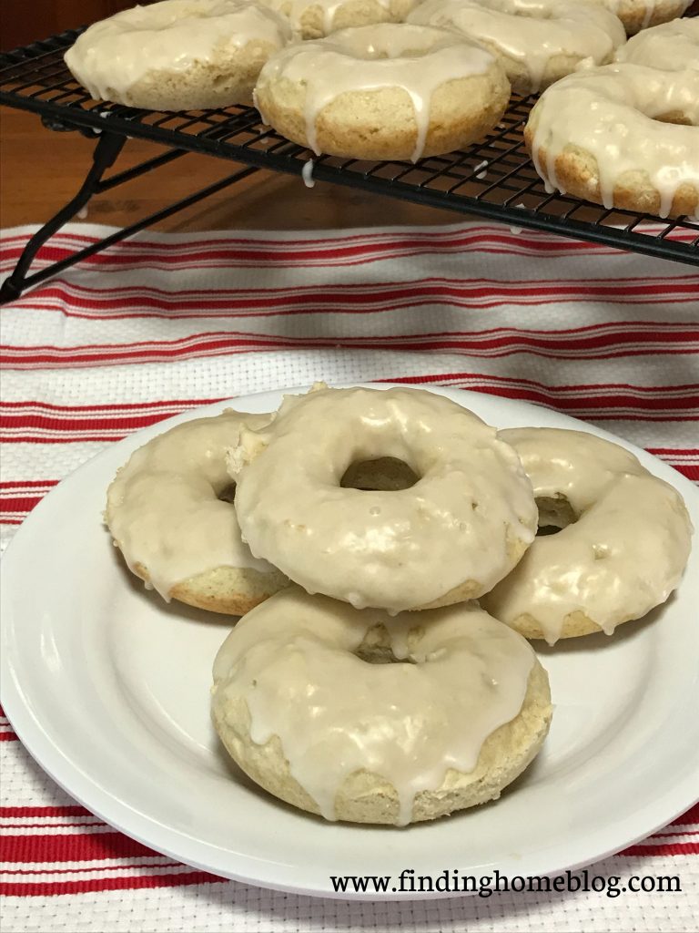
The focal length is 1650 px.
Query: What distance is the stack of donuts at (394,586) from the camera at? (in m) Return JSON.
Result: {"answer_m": 0.423}
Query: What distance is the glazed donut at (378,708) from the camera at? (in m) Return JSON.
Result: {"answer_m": 0.411}
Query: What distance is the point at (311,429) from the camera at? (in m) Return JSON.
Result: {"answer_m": 0.456}
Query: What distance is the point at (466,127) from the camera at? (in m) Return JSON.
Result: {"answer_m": 0.558}
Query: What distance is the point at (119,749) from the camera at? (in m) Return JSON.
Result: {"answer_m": 0.432}
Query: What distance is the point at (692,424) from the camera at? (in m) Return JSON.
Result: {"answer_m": 0.628}
